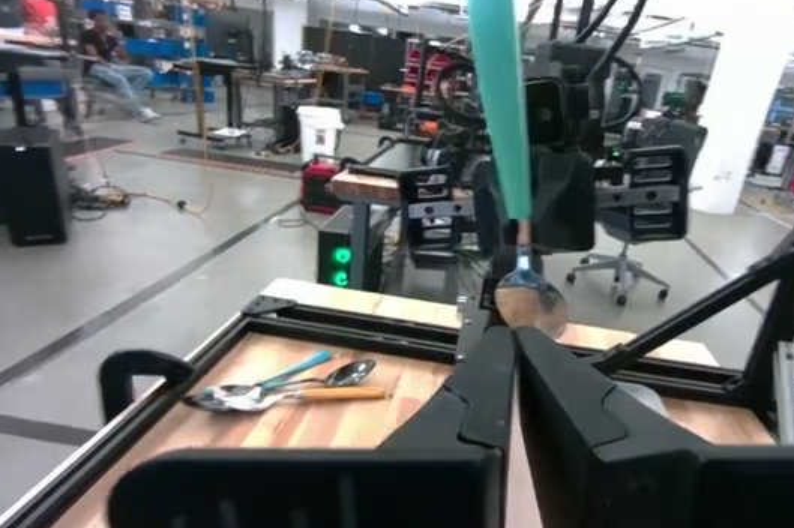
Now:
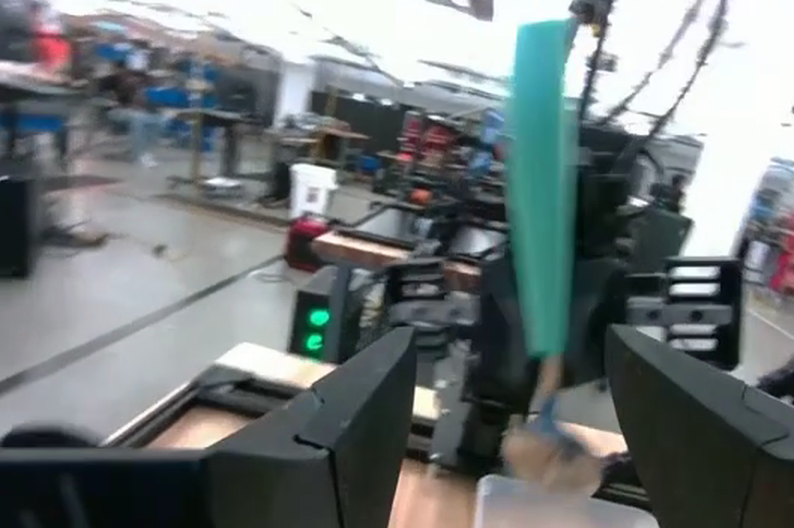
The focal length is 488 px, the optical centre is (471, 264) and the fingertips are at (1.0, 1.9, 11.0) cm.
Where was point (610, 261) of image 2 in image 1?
[578, 155]
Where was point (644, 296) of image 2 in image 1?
[611, 183]
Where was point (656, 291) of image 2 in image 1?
[620, 179]
